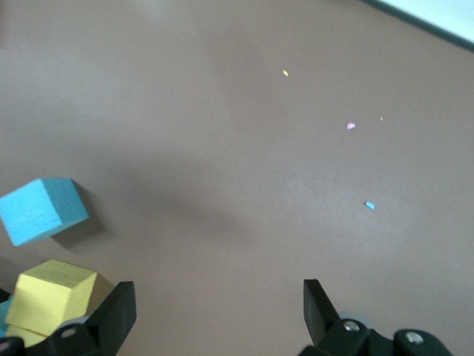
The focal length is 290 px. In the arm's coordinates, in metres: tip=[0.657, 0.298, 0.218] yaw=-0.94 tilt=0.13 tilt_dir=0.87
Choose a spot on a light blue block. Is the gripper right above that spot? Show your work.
Light blue block: at (45, 207)
Going straight down, the gripper lands at: (234, 226)
Offset right in the picture ~ -0.215 m
Offset up in the picture ~ 0.032 m
Picture right, in the arm's axes = (cos(yaw), sin(yaw)) = (cos(-0.94), sin(-0.94)) = (0.590, -0.808)
Picture up, in the arm's axes = (-sin(yaw), cos(yaw)) = (0.808, 0.590)
Move = offset right * picture right + offset up * picture up = -0.215 * (0.590, -0.808) + 0.032 * (0.808, 0.590) = (-0.101, 0.193) m
New position = tip + move = (0.657, 0.298) + (-0.101, 0.193) = (0.556, 0.491) m
Distance to move = sqrt((-0.101)**2 + 0.193**2) = 0.218 m
Lined up (within 0.02 m)? 0.218 >= 0.02, so no
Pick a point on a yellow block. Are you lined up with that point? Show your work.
Yellow block: at (53, 291)
Going straight down, the gripper lands at: (234, 226)
Offset right in the picture ~ -0.206 m
Offset up in the picture ~ -0.064 m
Picture right, in the arm's axes = (cos(yaw), sin(yaw)) = (cos(-0.94), sin(-0.94)) = (0.590, -0.808)
Picture up, in the arm's axes = (-sin(yaw), cos(yaw)) = (0.808, 0.590)
Move = offset right * picture right + offset up * picture up = -0.206 * (0.590, -0.808) + (-0.064) * (0.808, 0.590) = (-0.173, 0.129) m
New position = tip + move = (0.657, 0.298) + (-0.173, 0.129) = (0.484, 0.427) m
Distance to move = sqrt((-0.173)**2 + 0.129**2) = 0.216 m
Lined up (within 0.02 m)? 0.216 >= 0.02, so no
